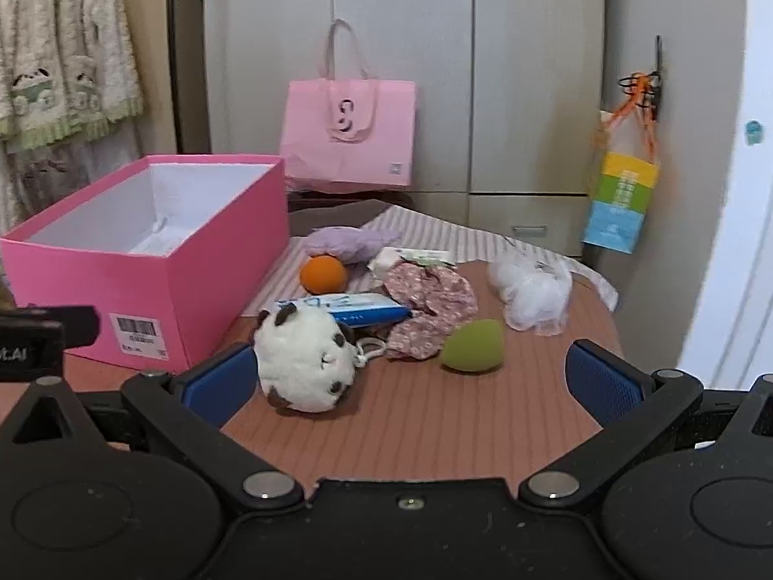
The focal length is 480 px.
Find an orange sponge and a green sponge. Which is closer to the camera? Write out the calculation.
Orange sponge: at (324, 275), depth: about 47.4 cm
Green sponge: at (473, 346), depth: about 37.0 cm
Compare the depths: 37.0 < 47.4
Closer to the camera: green sponge
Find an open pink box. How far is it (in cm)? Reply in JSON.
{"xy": [145, 279], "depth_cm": 31.1}
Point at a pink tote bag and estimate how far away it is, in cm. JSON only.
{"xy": [349, 139], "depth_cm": 110.4}
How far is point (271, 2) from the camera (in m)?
1.09
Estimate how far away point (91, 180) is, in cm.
125.4
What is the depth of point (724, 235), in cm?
62.2
